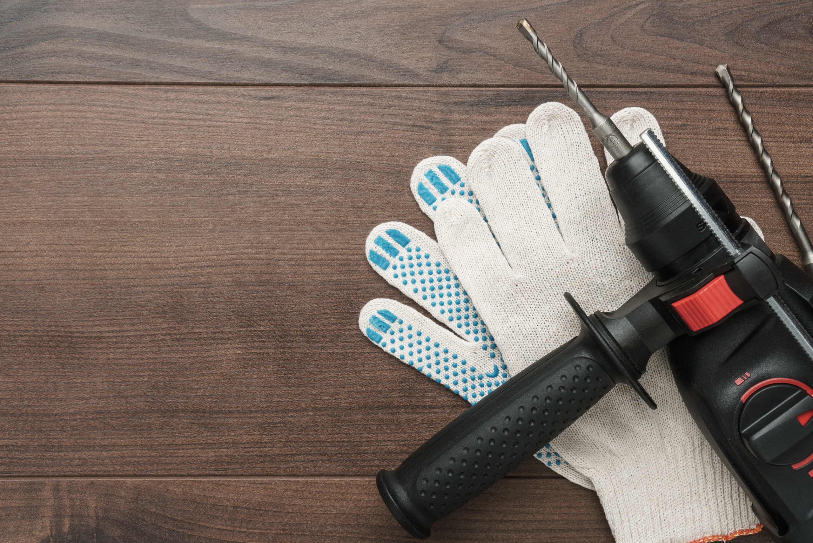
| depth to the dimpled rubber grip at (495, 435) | 28.0 cm |
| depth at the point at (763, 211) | 33.1 cm |
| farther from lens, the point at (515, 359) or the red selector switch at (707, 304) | The point at (515, 359) |
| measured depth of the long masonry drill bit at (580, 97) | 29.3 cm |
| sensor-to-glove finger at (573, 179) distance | 32.5 cm |
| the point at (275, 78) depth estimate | 34.4 cm |
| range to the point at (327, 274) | 33.6 cm |
